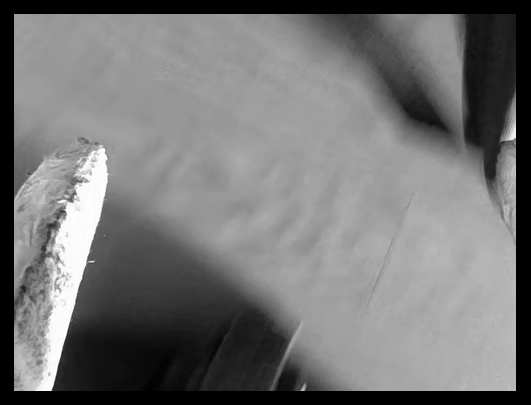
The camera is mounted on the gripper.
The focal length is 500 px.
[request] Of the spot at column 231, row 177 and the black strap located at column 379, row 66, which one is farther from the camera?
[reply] the spot at column 231, row 177
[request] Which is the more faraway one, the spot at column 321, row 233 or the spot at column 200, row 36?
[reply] the spot at column 321, row 233
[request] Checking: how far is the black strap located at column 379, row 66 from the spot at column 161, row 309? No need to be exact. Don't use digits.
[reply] thirty-nine centimetres
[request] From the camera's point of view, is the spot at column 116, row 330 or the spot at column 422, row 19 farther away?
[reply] the spot at column 116, row 330
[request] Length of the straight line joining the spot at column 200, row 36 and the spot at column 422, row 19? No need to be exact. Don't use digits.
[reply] thirteen centimetres
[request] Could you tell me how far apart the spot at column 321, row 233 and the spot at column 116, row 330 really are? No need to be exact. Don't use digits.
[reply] twenty-seven centimetres
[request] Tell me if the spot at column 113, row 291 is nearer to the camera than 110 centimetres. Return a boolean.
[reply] true
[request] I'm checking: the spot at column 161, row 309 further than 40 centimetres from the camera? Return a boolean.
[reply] true
